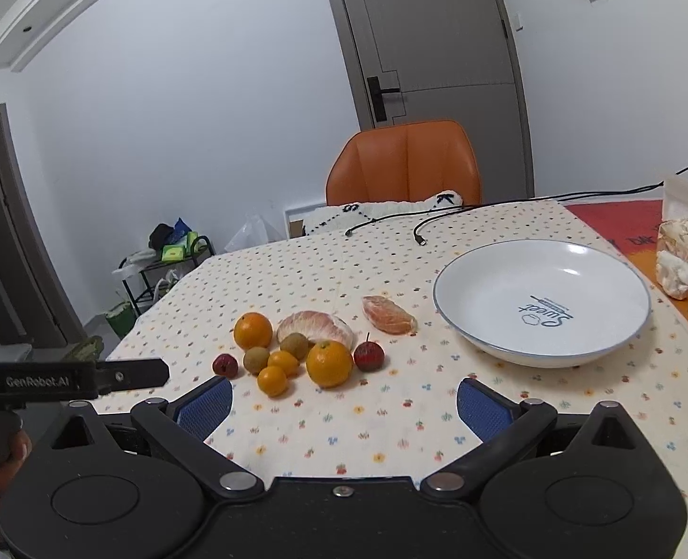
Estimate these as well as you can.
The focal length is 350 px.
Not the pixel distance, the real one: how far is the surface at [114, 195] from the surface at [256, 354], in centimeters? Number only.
224
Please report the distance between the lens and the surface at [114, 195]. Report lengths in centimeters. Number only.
193
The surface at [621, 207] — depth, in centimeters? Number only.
49
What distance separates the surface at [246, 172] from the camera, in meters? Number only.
1.83
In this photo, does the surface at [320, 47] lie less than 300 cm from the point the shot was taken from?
yes
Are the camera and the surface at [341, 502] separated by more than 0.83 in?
yes
